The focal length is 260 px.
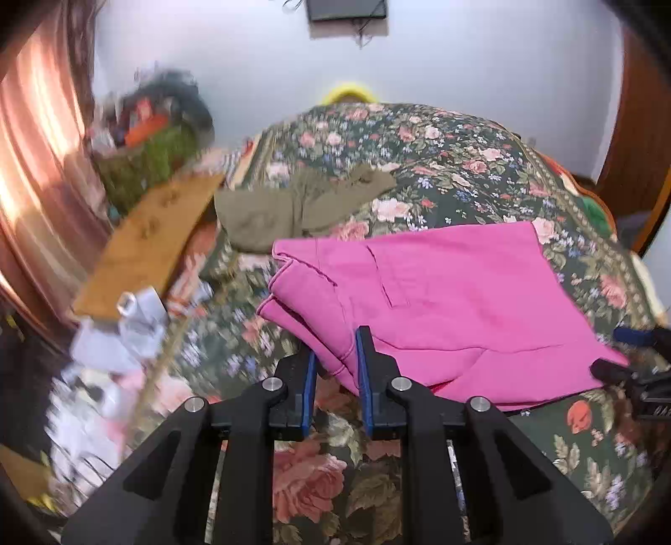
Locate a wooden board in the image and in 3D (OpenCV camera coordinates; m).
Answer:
(147, 247), at (-0.451, -0.055, 0.493)

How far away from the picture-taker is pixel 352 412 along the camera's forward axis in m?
0.143

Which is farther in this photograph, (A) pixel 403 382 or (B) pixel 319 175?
(B) pixel 319 175

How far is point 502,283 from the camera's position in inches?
8.00

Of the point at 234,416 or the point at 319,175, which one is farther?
the point at 319,175

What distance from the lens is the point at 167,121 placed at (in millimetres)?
1054

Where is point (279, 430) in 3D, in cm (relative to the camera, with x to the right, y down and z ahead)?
(-1.6, 4.6, 6.2)

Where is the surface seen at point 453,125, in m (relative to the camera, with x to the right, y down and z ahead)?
(0.311, -0.384, 0.551)

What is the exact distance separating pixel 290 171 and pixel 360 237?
32.3 cm

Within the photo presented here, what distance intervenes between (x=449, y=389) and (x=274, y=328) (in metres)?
0.161

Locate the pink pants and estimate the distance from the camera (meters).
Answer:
(440,302), 0.175 meters

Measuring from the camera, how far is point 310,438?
0.440 ft

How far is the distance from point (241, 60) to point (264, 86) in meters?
0.233

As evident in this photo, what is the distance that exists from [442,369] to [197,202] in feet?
2.177

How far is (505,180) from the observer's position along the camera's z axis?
425 millimetres

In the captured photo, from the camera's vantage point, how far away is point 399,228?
316 mm

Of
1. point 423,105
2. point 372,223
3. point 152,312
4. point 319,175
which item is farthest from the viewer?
point 423,105

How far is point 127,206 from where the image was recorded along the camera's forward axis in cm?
124.3

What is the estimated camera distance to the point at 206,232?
21.80 inches
